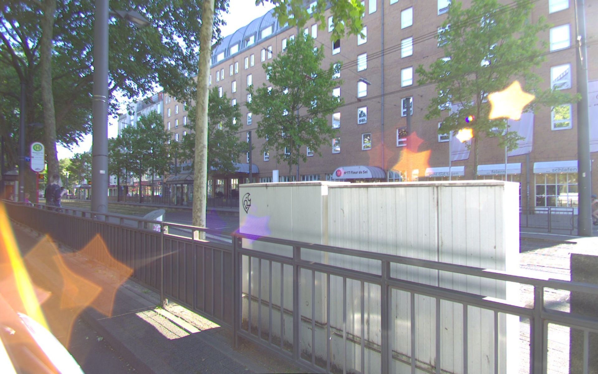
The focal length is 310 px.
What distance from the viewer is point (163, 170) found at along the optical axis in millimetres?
40777

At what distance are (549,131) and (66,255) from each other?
28403 millimetres

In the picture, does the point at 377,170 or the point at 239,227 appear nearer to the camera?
the point at 239,227

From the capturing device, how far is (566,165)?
2135 cm

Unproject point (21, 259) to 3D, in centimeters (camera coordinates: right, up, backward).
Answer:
(-601, -157, -683)

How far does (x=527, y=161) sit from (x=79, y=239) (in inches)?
1075

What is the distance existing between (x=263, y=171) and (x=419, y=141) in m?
21.8

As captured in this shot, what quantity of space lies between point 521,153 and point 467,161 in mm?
6523

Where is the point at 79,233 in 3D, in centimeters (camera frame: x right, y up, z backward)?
(-425, -91, -616)

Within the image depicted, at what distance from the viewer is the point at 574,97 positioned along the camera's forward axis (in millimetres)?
11475

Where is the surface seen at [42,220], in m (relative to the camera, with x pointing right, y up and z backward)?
(-7.27, -0.96, -8.95)

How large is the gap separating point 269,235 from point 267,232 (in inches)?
42.6

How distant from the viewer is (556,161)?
2193 centimetres

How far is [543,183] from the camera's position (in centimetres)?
2267

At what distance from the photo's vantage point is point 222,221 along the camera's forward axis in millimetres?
18143

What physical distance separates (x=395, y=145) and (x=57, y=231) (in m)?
27.9

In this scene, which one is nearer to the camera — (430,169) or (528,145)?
(528,145)

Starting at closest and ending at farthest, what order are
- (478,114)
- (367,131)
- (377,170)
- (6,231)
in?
(6,231), (478,114), (377,170), (367,131)

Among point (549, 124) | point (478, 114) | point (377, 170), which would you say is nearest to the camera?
point (478, 114)

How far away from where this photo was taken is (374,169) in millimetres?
29848

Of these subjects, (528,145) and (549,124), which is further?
(549,124)

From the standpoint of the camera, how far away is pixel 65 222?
22.9 ft

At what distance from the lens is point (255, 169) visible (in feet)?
145
